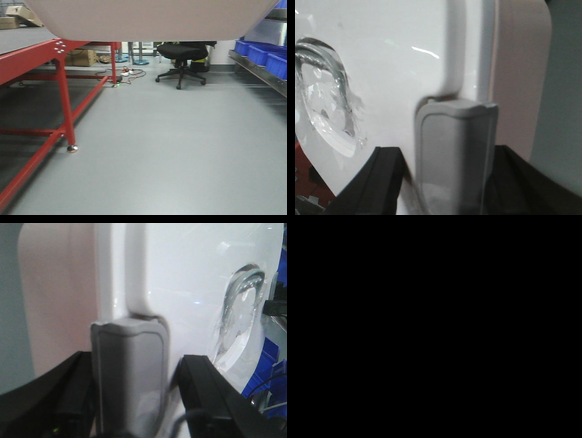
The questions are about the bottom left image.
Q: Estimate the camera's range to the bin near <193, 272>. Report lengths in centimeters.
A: 12.0 cm
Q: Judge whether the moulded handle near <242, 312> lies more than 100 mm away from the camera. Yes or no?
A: yes
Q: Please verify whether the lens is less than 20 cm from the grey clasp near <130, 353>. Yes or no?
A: yes
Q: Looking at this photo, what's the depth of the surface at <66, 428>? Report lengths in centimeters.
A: 7.5 cm
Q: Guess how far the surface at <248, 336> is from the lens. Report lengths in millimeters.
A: 317 mm
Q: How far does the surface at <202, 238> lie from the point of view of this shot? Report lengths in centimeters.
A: 11.9 cm
